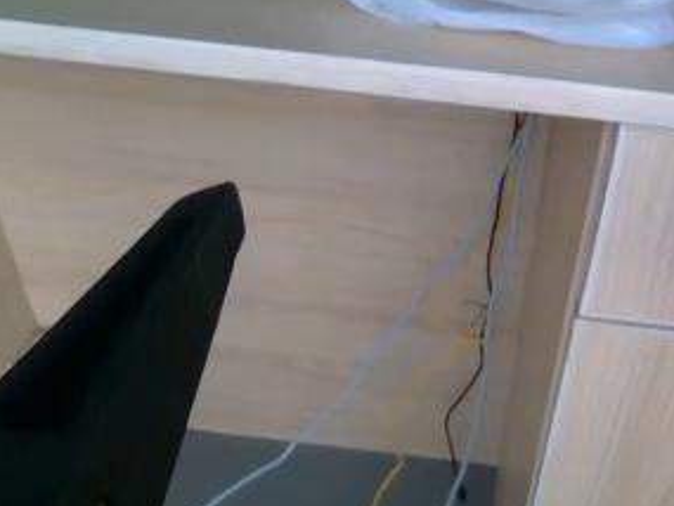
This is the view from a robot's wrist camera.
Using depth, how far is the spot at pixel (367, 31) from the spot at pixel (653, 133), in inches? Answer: 6.0 in.
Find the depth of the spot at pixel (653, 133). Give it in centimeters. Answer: 35.5 cm.
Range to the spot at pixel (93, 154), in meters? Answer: 1.047 m.
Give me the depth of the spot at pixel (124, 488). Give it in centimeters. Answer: 9.2 cm.
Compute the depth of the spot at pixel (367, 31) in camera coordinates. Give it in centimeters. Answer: 39.1 cm.
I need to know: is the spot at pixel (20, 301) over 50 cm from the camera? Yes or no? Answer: Yes.
